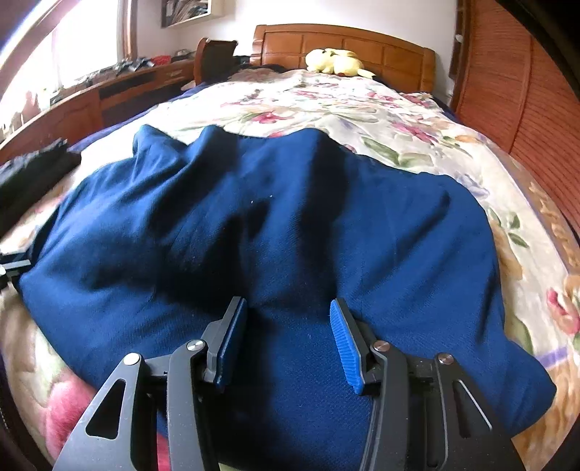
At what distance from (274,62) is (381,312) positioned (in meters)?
2.02

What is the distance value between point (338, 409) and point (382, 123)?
62.5cm

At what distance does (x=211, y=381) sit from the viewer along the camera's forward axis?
6.4 centimetres

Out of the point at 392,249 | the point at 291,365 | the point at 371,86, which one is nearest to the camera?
the point at 291,365

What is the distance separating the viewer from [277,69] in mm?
1392

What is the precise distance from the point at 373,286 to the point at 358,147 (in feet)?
1.03

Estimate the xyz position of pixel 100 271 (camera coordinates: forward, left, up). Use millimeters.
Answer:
(107, 127, -18)

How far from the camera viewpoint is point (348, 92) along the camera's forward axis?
101.8 cm

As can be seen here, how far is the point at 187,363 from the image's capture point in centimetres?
6.6

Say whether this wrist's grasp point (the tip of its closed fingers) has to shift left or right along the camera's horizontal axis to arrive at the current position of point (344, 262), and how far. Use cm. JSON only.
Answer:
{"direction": "right", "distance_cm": 3.2}

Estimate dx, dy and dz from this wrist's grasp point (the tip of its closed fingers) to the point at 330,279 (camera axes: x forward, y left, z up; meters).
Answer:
(0.002, -0.023, 0.016)

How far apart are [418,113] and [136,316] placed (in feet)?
3.50

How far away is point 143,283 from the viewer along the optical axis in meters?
0.11

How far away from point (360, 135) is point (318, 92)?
70.8 centimetres

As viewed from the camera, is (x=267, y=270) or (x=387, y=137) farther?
(x=387, y=137)

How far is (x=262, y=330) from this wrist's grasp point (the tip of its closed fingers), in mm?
26

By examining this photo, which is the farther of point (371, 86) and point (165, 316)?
point (371, 86)

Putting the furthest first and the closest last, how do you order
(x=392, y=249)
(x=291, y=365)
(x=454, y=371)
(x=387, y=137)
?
1. (x=387, y=137)
2. (x=392, y=249)
3. (x=291, y=365)
4. (x=454, y=371)

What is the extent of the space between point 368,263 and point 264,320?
0.07 meters

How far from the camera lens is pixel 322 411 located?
0.08 metres

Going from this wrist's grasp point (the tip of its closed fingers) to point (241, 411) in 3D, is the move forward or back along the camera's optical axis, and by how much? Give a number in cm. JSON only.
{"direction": "back", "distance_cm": 5.1}

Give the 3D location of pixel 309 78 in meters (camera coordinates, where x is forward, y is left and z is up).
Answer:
(1.190, -0.119, 1.120)

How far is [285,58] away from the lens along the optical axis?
135.9cm

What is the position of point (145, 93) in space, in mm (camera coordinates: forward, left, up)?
(1084, 1076, 1119)

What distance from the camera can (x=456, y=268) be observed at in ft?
0.40

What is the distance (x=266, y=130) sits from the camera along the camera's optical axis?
0.40 m

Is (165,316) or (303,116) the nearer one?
(165,316)
